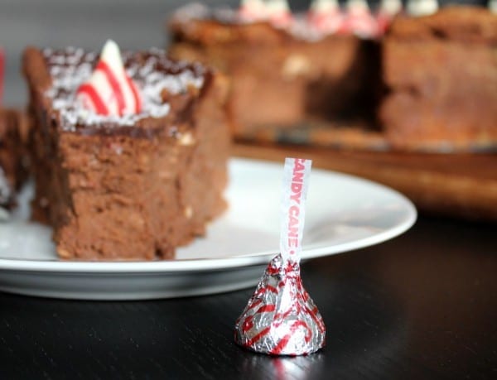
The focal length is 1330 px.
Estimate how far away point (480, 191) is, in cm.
46.8
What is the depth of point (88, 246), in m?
0.383
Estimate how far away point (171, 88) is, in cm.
41.5
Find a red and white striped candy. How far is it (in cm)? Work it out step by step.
Location: (284, 286)
Endpoints: (276, 353), (297, 158)
Apparent span = √((297 - 276)² + (353 - 158)²) = 196 px
Physical span ≈ 4.8 cm
Distance from the camera = focal length · physical span / apparent span = 1330 · 4.8 / 196 = 32.6 cm
